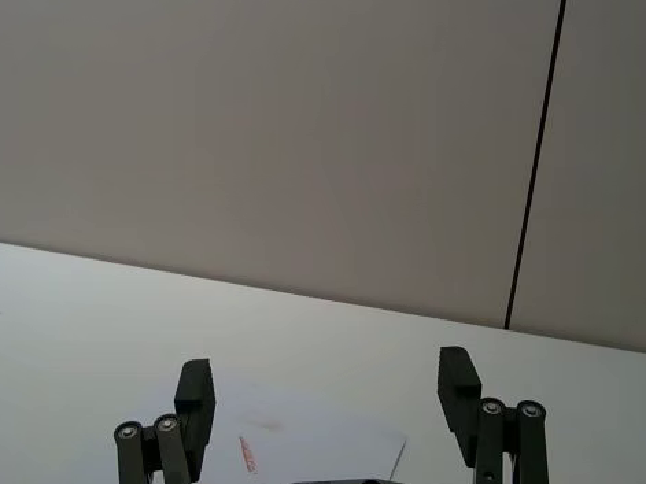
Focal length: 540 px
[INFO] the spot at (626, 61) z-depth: 48 cm.
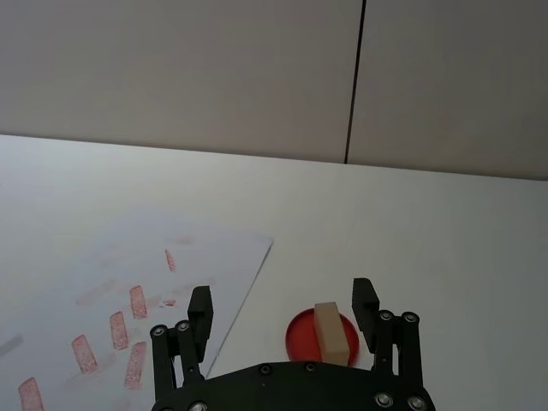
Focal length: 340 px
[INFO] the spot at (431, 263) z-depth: 38 cm.
